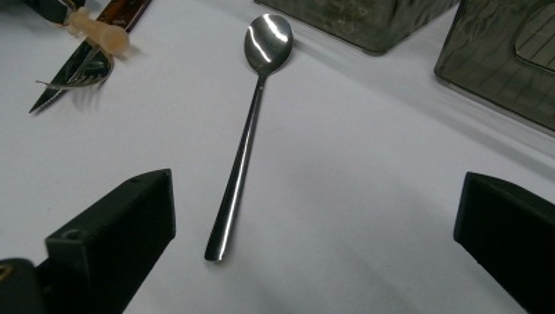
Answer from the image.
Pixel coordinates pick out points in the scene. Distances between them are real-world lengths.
Going straight from the point at (447, 69) to the point at (62, 112) covers 25 cm.
Comparing how far the point at (379, 216) and the point at (62, 112) are from the camera, the farther is the point at (62, 112).
The point at (85, 129) lies at roughly 19 cm from the camera.
The point at (447, 69) has a depth from the camera of 19 cm.
The depth of the point at (35, 251) is 14 cm.
